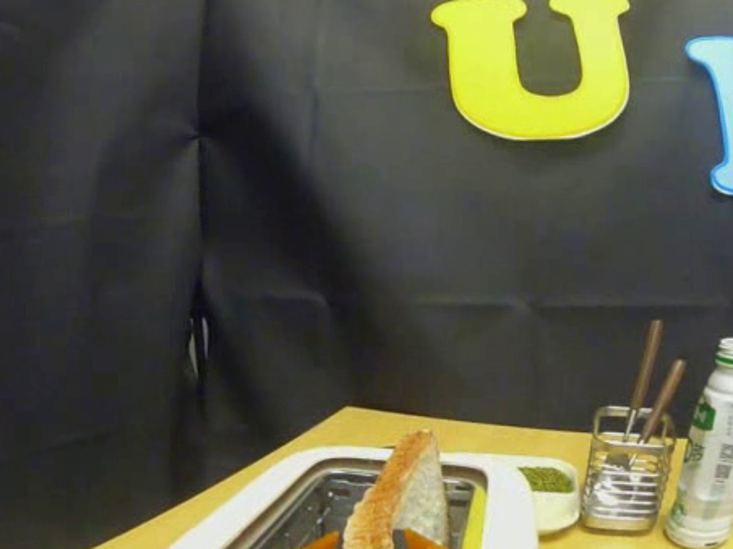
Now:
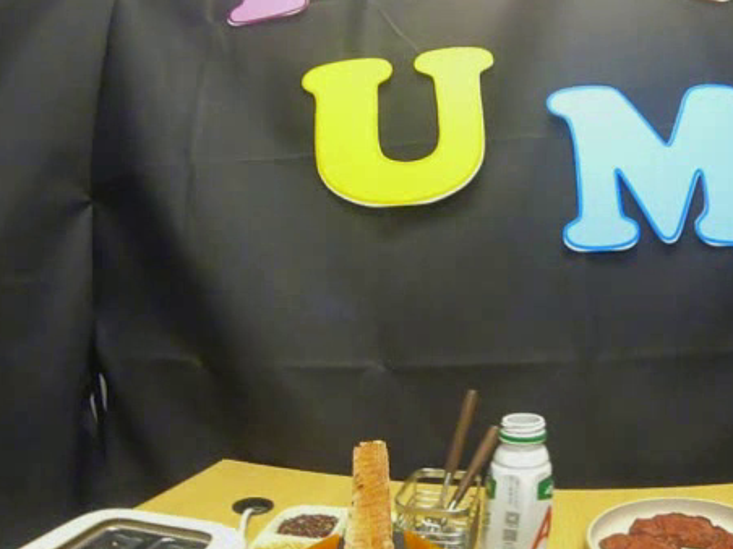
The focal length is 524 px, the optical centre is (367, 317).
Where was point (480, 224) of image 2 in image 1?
[625, 163]
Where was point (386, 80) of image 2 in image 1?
[521, 17]
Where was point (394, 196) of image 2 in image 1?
[539, 130]
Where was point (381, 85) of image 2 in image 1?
[516, 22]
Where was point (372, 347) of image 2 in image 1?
[518, 287]
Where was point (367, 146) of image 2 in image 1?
[506, 80]
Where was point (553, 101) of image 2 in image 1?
[692, 47]
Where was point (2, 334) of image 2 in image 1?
[100, 272]
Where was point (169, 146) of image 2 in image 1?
[289, 77]
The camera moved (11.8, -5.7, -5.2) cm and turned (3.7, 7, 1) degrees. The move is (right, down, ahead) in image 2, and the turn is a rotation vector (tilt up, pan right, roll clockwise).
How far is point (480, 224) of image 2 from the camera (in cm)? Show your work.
Match in image 1: (625, 163)
Lens distortion: too large to triangulate
Depth by eye ~ 75.5 cm
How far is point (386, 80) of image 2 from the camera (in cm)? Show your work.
Match in image 1: (521, 17)
Lens distortion: too large to triangulate
Depth by eye ~ 78.3 cm
